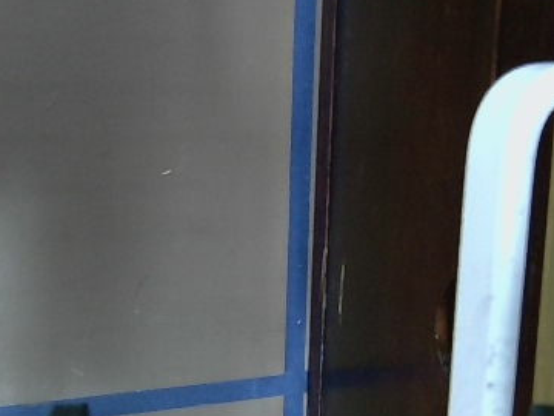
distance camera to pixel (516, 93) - 0.149 m
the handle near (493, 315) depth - 0.154 m
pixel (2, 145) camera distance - 0.266 m
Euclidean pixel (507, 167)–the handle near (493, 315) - 0.031 m
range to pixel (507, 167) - 0.150 m
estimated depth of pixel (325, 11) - 0.299 m
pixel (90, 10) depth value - 0.270 m
